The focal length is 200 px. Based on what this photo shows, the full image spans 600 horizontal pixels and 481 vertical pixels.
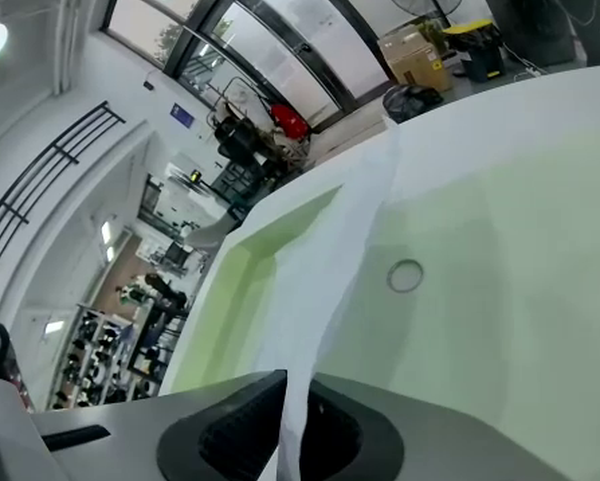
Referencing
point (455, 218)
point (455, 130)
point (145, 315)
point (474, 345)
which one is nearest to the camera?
point (474, 345)

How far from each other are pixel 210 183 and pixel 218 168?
431mm

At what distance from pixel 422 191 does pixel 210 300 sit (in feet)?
0.886

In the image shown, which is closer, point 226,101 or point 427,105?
point 427,105

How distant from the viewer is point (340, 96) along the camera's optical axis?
2648 millimetres

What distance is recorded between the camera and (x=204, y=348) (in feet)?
0.707

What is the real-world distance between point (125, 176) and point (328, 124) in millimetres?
4385

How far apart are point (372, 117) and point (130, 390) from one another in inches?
198.39

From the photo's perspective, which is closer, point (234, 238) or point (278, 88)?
point (234, 238)

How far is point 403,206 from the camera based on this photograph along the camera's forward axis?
0.585 feet

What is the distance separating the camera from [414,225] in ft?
0.519

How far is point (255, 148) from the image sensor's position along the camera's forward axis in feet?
7.484

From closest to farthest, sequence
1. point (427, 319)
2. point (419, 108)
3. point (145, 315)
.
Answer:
point (427, 319) → point (145, 315) → point (419, 108)

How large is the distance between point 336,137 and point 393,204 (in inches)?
109.35

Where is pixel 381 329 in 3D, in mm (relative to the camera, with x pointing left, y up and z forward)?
(-55, -58, 122)

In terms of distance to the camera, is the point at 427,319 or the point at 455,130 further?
the point at 455,130

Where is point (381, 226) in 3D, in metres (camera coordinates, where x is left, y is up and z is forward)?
(-0.074, 0.014, 0.181)

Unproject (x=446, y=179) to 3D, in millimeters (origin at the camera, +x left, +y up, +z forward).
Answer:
(-130, 58, 162)

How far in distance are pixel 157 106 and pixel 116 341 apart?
12.961ft

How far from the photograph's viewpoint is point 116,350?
2.146 metres

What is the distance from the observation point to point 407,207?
17.4cm

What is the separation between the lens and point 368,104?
2601 millimetres

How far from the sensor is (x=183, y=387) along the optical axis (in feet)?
0.619
